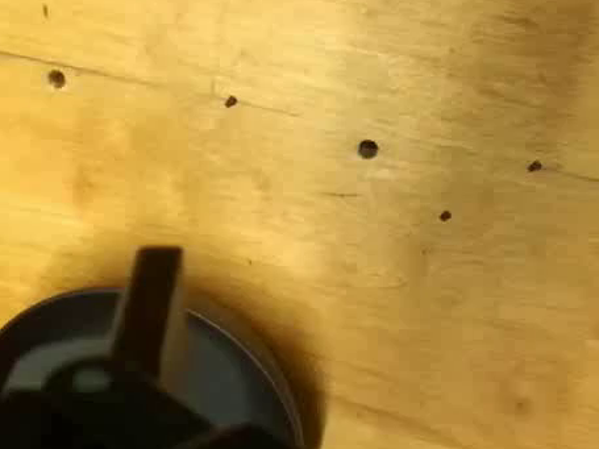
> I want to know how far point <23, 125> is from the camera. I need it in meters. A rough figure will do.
0.51
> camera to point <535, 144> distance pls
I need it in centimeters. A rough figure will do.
46
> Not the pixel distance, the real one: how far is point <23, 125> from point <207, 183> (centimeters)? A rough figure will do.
10
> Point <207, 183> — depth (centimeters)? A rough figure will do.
50
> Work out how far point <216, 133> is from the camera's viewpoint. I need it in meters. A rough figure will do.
0.49
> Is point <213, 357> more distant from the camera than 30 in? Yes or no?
no
